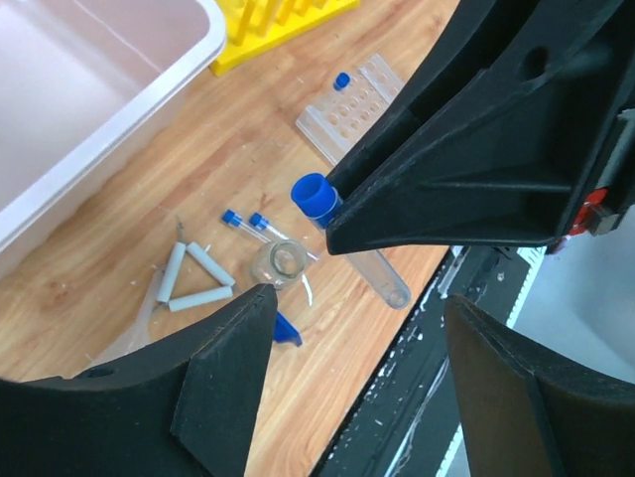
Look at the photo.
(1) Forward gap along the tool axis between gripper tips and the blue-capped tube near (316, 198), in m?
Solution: 0.015 meters
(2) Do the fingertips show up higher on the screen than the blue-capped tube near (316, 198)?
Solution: no
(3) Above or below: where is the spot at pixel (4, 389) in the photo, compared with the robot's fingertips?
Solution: below
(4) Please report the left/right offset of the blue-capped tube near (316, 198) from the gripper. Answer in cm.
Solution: left by 1.3 centimeters
